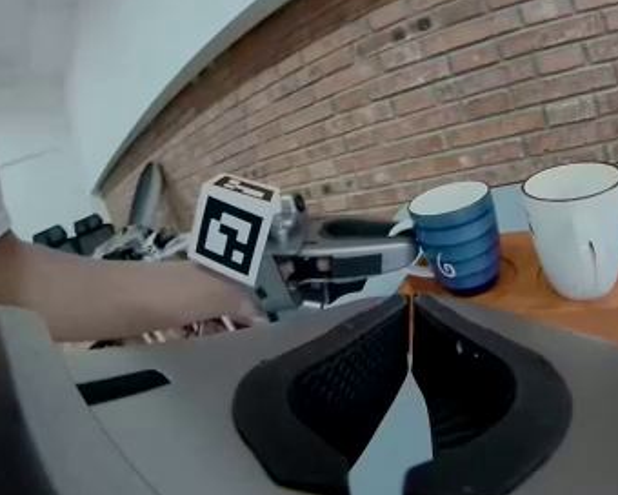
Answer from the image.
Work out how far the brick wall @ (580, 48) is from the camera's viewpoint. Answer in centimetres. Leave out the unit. 26.5
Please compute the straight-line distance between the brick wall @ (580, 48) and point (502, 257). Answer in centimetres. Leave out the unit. 50.9
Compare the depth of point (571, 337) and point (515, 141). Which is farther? point (515, 141)
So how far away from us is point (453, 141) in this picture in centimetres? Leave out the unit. 55.3
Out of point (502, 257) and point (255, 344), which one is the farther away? point (502, 257)
